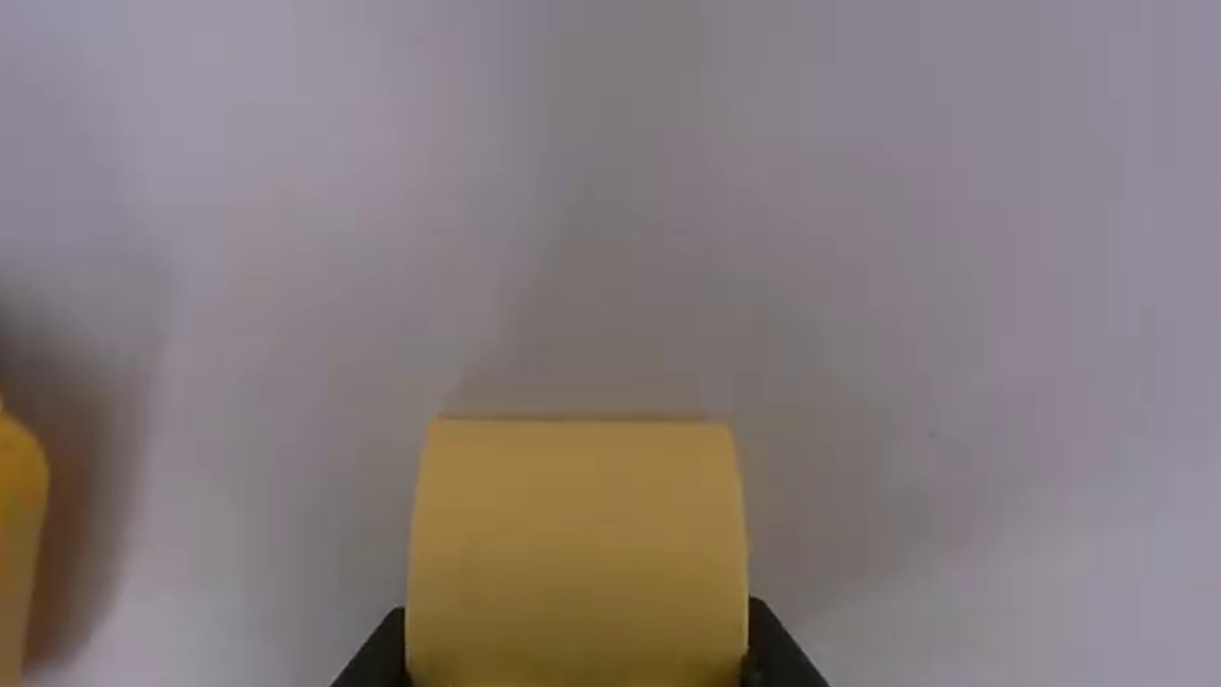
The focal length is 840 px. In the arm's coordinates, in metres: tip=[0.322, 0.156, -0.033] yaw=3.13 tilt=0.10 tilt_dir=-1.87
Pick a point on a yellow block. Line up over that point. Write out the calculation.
Yellow block: at (581, 537)
Going straight down, the gripper lands at: (572, 651)
Error right in the picture ≈ 0.001 m
Error up in the picture ≈ 0.023 m
Picture right, in the arm's axes = (cos(yaw), sin(yaw)) = (cos(3.13), sin(3.13)) = (-1.000, 0.012)
Picture up, in the arm's axes = (-sin(yaw), cos(yaw)) = (-0.012, -1.000)
Move = error right * picture right + error up * picture up = 0.001 * (-1.000, 0.012) + 0.023 * (-0.012, -1.000) = (-0.001, -0.023) m
New position = tip + move = (0.322, 0.156) + (-0.001, -0.023) = (0.321, 0.133) m
Length of the move = sqrt((-0.001)^2 + (-0.023)^2) = 0.023 m
Already lined up (within 0.02 m)? 0.023 >= 0.02, so no
